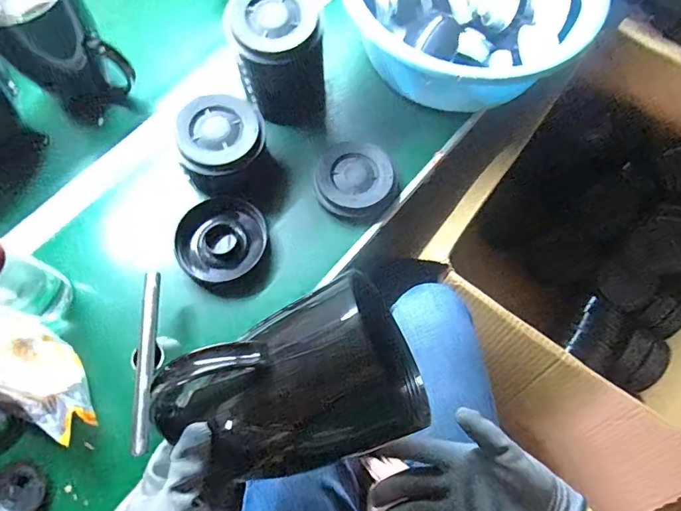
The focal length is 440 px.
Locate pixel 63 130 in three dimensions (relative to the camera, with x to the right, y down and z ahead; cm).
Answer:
(-42.1, -19.0, 67.6)

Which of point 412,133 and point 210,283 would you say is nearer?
point 210,283

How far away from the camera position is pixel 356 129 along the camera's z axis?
2.354 feet

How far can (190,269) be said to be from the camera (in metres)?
0.59

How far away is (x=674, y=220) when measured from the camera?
881 mm

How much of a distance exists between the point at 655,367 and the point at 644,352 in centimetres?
3.5

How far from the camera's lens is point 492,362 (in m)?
0.64

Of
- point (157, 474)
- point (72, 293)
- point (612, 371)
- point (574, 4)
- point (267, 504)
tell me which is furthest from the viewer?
point (612, 371)

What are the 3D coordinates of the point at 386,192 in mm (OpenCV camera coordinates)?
(64, -87, 619)

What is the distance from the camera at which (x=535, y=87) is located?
2.379ft

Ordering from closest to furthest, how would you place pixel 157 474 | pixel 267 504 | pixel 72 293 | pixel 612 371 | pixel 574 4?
pixel 157 474 < pixel 267 504 < pixel 72 293 < pixel 574 4 < pixel 612 371

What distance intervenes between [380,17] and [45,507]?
75.3 centimetres

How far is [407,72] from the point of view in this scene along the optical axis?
61.9 cm

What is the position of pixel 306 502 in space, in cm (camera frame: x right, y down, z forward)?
(-3.4, 25.3, 45.5)

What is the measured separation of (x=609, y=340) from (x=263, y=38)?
80.7 cm

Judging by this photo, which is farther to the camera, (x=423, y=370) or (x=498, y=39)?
(x=498, y=39)

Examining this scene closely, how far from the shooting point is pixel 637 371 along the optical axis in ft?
2.76

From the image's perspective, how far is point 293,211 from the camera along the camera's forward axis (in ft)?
2.11

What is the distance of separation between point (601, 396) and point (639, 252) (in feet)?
1.50

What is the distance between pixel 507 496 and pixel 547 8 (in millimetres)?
657

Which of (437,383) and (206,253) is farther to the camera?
(206,253)

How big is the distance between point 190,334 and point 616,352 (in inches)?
30.47

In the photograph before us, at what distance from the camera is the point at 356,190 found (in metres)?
0.63
